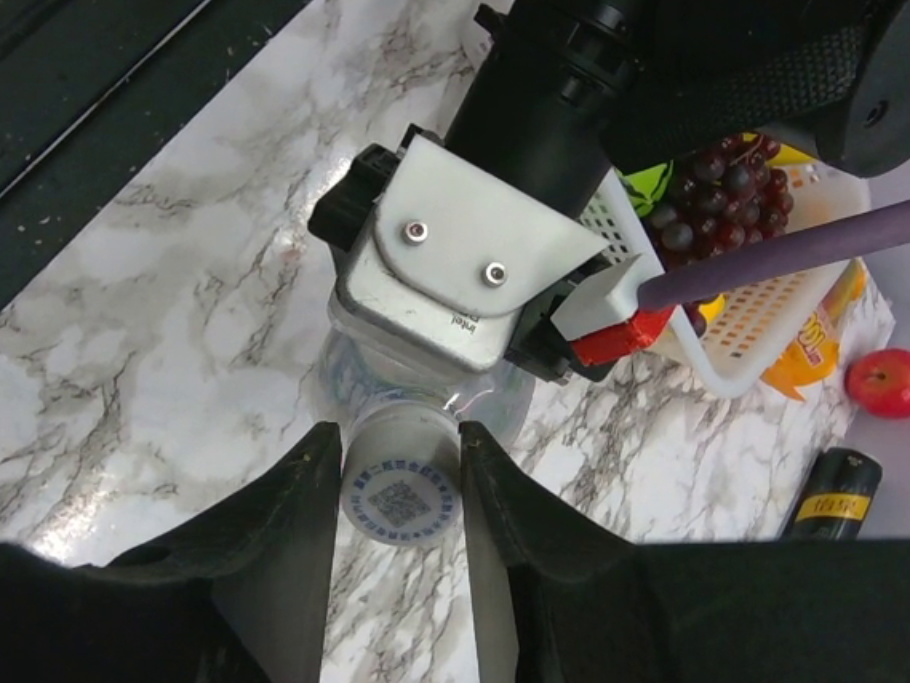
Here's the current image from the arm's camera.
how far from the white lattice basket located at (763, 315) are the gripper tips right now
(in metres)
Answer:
roughly 0.437 metres
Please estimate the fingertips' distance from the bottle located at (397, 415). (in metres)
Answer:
roughly 0.009 metres
